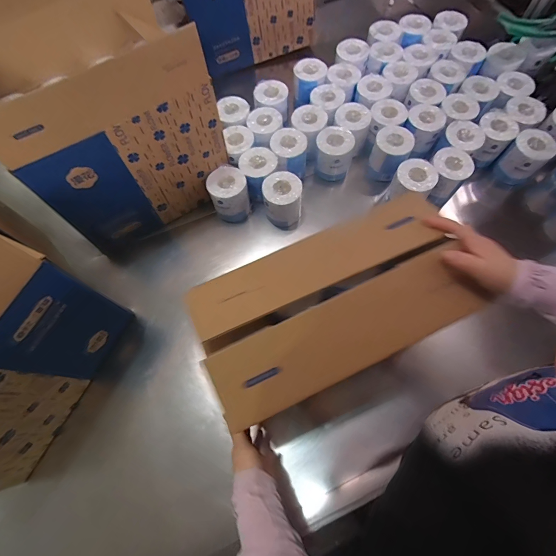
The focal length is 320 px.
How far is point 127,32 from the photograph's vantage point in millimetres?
655

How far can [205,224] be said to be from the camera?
2.977ft

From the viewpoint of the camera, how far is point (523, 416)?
24.3cm

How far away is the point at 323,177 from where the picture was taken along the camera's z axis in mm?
939

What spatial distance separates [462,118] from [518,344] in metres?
0.819

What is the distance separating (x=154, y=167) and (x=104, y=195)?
0.415ft

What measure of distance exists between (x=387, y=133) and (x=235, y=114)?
0.425 m

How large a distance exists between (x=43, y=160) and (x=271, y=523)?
679mm

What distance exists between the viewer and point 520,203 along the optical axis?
3.355ft

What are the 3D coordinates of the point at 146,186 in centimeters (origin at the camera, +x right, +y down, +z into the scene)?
(-30.6, -21.4, 74.1)

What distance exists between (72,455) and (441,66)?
1460 mm

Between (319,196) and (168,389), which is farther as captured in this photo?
(319,196)

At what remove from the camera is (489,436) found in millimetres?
216

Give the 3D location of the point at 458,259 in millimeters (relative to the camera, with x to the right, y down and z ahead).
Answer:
(237, -24, 418)

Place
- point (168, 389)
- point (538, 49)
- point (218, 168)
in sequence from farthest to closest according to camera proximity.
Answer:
point (538, 49)
point (218, 168)
point (168, 389)

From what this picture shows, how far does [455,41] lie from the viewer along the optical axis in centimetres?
103.5

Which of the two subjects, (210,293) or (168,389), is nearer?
(210,293)

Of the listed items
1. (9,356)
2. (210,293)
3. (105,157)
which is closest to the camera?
(210,293)

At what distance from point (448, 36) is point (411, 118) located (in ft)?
1.460

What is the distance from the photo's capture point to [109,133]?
592 millimetres

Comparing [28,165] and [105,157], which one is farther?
[105,157]

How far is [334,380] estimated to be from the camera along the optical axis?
1.373 feet

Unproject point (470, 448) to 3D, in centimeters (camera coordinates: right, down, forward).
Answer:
(13.3, 11.8, 21.9)
